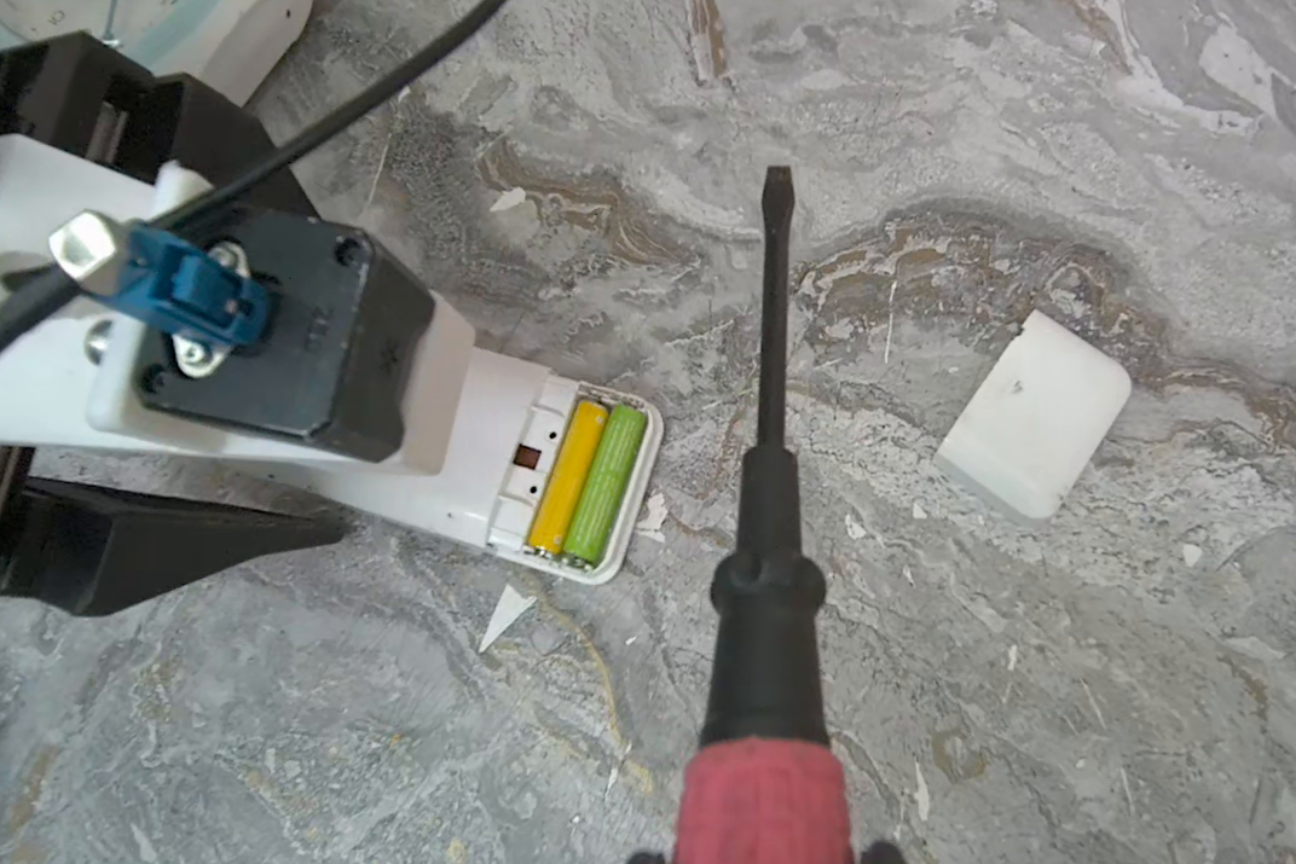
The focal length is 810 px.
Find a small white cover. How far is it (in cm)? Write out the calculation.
Location: (1034, 413)
Opposite edges: (985, 497), (1087, 342)
Apparent size = √((1087 − 985)² + (497 − 342)²) = 186 px
Real size ≈ 5.4 cm
Depth = focal length × real size ÷ apparent size = 810 × 5.4 ÷ 186 = 23.5 cm
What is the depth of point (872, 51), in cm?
29.0
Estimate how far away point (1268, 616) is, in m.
0.22
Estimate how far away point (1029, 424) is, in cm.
23.1
